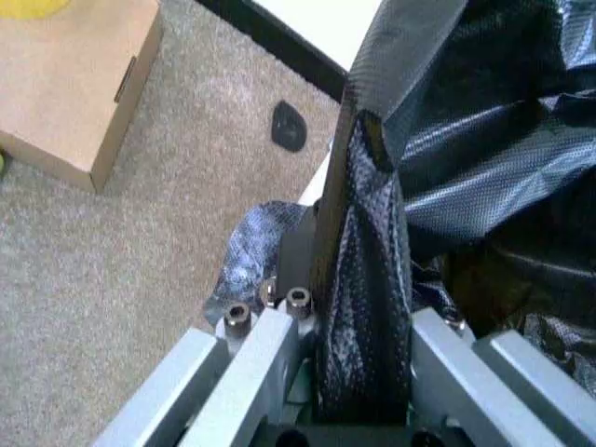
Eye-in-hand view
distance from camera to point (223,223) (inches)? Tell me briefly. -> It's 16.1in away.
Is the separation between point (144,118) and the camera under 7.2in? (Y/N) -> N.
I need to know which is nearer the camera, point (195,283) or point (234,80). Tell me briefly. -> Point (195,283).
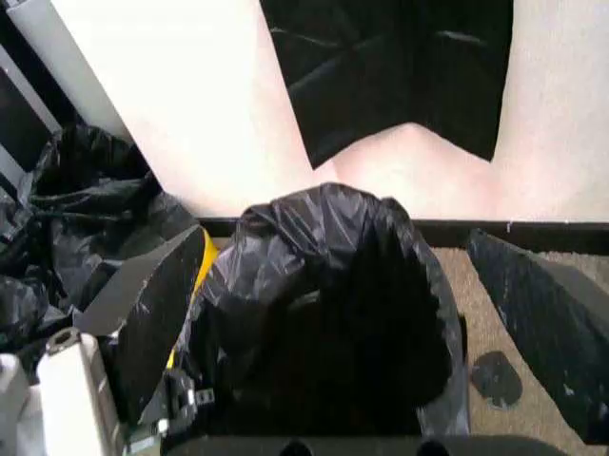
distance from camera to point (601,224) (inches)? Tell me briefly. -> It's 16.9in away.
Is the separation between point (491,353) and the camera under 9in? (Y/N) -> N.
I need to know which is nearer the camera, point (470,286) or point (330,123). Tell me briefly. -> Point (330,123).
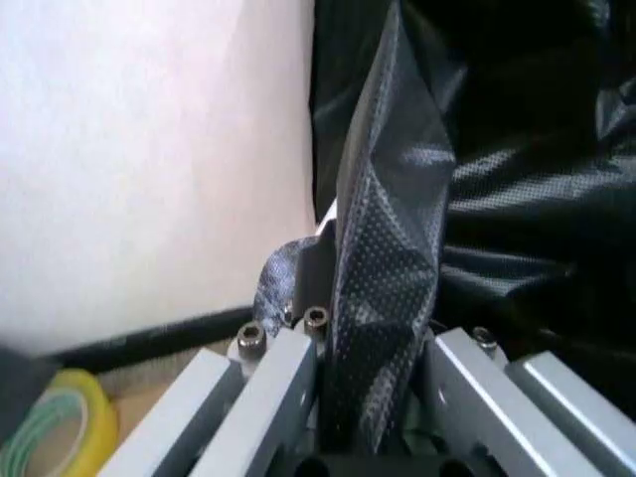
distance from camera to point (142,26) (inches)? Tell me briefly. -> It's 11.3in away.
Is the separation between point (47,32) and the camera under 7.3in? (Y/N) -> N.
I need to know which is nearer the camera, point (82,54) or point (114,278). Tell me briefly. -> Point (82,54).
